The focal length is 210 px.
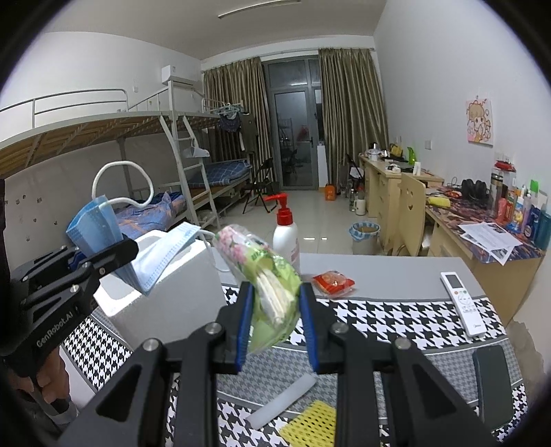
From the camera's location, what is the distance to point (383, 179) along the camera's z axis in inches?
64.44

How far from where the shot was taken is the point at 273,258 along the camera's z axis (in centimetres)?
11.8

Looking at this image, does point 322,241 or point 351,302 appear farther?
point 322,241

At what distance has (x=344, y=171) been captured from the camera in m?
3.145

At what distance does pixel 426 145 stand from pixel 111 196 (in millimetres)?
3523

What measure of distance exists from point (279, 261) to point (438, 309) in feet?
1.254

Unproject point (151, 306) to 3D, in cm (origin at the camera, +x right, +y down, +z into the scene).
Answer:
(-14.6, 8.5, 20.6)

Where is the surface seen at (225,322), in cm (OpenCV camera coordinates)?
(-2.2, 3.7, 8.3)

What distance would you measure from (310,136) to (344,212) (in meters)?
1.667

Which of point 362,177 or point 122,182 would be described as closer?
point 122,182

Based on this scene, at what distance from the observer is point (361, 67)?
2.529m

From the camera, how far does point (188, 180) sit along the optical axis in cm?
326.4

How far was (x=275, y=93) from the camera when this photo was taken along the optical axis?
129.04 inches

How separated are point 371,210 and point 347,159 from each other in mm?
1077

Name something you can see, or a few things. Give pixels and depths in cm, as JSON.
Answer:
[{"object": "red snack packet", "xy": [333, 283], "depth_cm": 39.1}, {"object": "black-and-white houndstooth table mat", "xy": [378, 319], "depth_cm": 31.7}]

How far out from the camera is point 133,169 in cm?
220.4

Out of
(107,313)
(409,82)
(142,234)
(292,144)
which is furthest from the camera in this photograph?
(292,144)

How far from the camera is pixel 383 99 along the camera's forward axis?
8.931 feet
